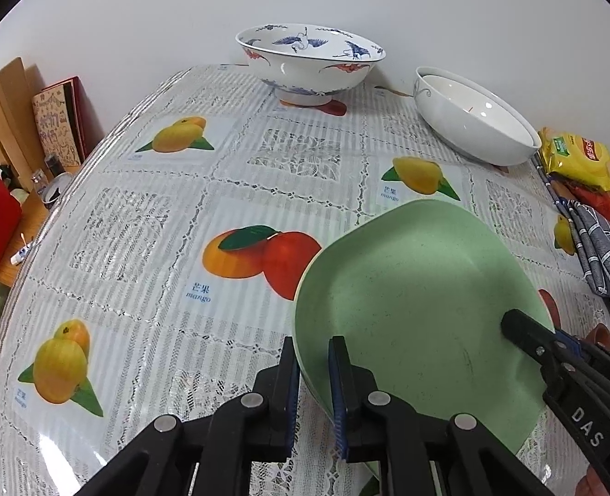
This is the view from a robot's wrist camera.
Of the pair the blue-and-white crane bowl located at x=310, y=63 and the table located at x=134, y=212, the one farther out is the blue-and-white crane bowl.
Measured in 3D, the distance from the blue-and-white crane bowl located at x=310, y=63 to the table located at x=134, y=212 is 211 mm.
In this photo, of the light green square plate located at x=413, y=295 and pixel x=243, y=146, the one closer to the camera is the light green square plate located at x=413, y=295.
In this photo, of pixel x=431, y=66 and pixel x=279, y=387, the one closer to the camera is pixel x=279, y=387.
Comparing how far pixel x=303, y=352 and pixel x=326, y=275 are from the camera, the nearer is pixel x=303, y=352.
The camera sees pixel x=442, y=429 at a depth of 61 mm.
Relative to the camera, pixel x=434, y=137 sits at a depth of 322 mm.
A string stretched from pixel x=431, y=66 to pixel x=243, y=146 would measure 334 mm.
